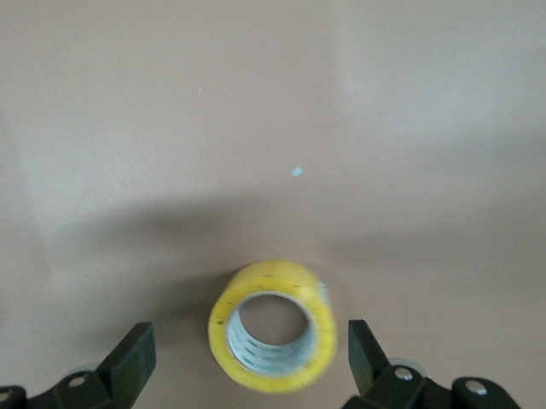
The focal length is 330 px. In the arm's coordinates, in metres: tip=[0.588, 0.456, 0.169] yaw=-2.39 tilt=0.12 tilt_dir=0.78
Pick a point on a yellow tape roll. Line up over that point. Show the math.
Yellow tape roll: at (262, 366)
Where the gripper would land: (281, 245)
Offset right in the picture ≈ -0.016 m
Offset up in the picture ≈ -0.106 m
Picture right, in the arm's axes = (cos(yaw), sin(yaw)) = (cos(-2.39), sin(-2.39)) = (-0.731, -0.683)
Picture up, in the arm's axes = (-sin(yaw), cos(yaw)) = (0.683, -0.731)
Move = offset right × picture right + offset up × picture up = -0.016 × (-0.731, -0.683) + (-0.106) × (0.683, -0.731) = (-0.061, 0.088) m
New position = tip + move = (0.588, 0.456) + (-0.061, 0.088) = (0.527, 0.544) m
Distance to move = √((-0.061)² + 0.088²) = 0.107 m
Lined up to begin with (within 0.02 m)? 0.107 ≥ 0.02, so no
